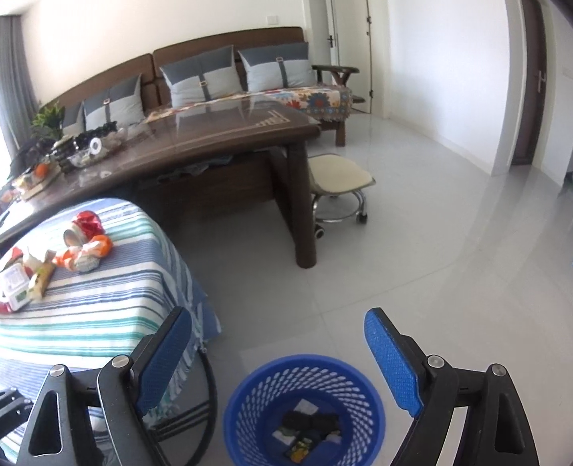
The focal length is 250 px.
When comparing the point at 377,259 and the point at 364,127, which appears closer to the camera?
the point at 377,259

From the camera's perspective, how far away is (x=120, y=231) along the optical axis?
1.160 ft

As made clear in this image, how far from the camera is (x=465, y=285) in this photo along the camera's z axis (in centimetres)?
74.3

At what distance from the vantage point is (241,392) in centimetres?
34.3

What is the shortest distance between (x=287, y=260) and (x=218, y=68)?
5.327 feet

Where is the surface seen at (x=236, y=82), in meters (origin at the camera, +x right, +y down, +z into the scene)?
(-0.379, -1.194, 1.674)

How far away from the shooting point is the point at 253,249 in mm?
963

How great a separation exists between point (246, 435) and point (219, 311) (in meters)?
0.452

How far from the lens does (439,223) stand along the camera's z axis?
101.7 centimetres

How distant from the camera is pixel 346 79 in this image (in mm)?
1521

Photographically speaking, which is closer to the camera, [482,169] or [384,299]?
[384,299]

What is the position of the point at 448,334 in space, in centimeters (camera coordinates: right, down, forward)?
(52.1, 31.3, 61.5)

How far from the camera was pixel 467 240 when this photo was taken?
3.011ft

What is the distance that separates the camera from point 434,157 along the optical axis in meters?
1.594

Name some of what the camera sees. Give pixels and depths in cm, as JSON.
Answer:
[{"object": "floor", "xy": [459, 259], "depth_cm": 84.3}, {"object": "striped tablecloth", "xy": [90, 319], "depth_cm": 21.9}, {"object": "blue basket", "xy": [305, 423], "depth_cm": 44.1}]

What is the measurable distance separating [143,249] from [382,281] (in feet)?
2.441

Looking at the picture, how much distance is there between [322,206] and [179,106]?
54.68 inches

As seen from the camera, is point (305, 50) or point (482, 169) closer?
point (482, 169)
